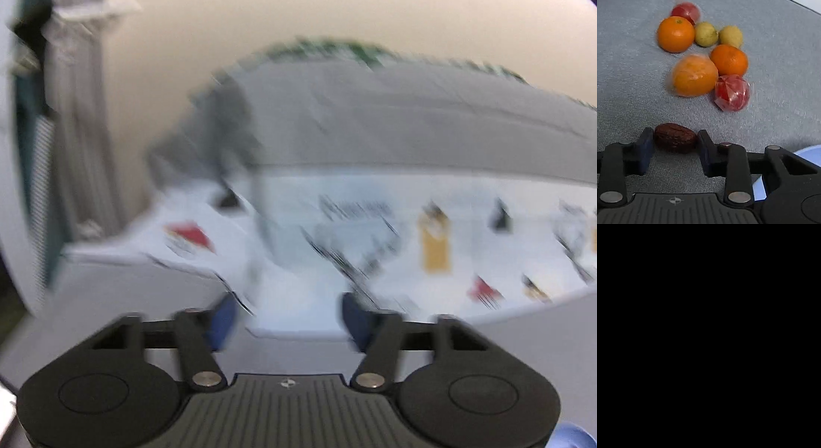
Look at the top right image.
camera depth of the dark red date near 676,142	0.16 metres
grip width for the wrapped red fruit near 732,92	0.03 metres
camera-to-wrapped red fruit near 732,92 distance	0.17 metres
